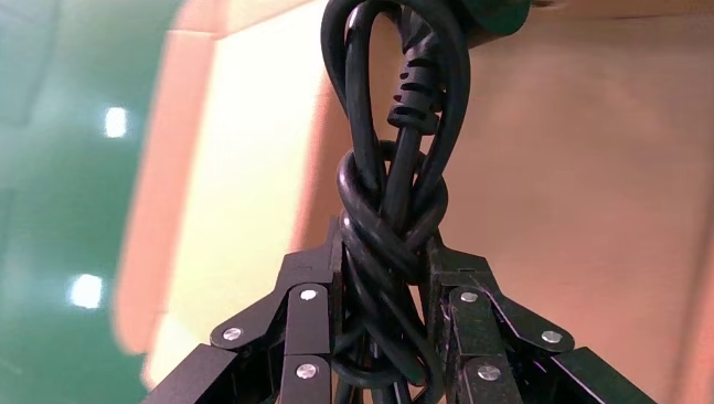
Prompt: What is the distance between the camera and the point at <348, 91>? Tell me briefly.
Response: Its depth is about 140 millimeters.

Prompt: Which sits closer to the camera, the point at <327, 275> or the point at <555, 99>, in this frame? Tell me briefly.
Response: The point at <327, 275>, by the look of it.

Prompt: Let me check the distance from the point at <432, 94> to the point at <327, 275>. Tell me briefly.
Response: Straight line: 57 millimeters.

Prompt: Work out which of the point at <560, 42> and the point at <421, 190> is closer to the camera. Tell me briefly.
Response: It looks like the point at <421, 190> is nearer.

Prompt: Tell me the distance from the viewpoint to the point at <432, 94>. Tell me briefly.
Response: About 135 millimeters from the camera.

